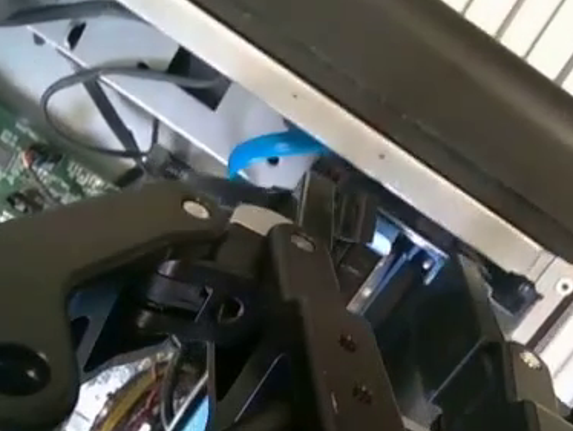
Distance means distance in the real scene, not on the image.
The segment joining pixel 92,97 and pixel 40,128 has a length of 3.9 centimetres.
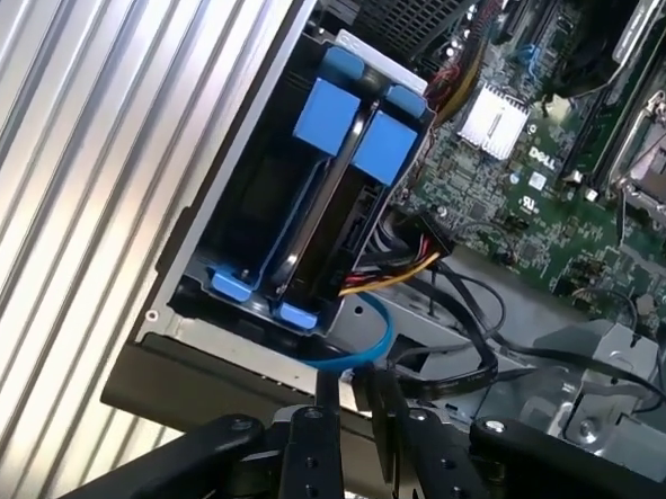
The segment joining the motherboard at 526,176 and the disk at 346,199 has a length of 22.5 centimetres.
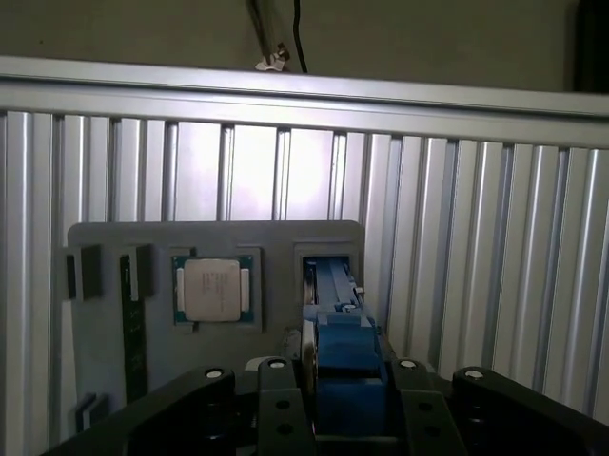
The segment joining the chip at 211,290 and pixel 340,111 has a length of 15.0 centimetres.
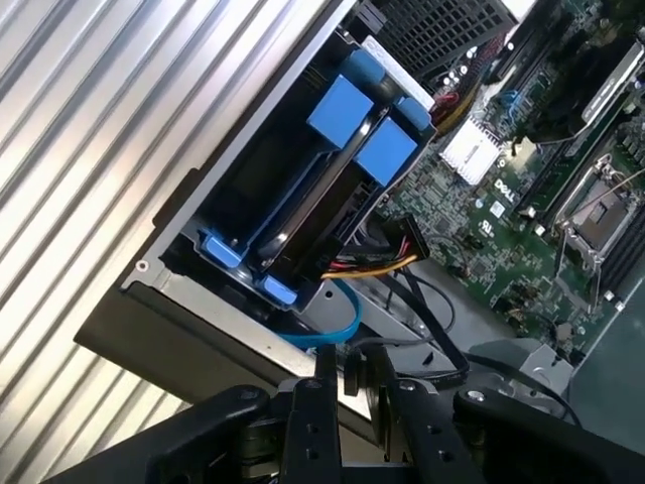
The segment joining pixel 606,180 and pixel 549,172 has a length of 7.4 centimetres.
